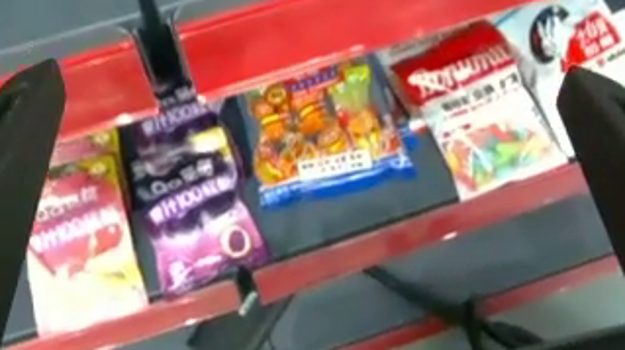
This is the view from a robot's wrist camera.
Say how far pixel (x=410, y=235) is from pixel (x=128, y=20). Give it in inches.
I get 18.6 in.
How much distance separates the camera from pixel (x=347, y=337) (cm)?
102.8 cm.
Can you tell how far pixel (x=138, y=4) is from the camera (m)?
0.281 m or so.
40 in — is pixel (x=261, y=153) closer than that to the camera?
yes
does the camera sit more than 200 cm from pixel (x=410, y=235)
no
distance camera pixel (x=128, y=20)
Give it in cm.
About 27.5 cm.
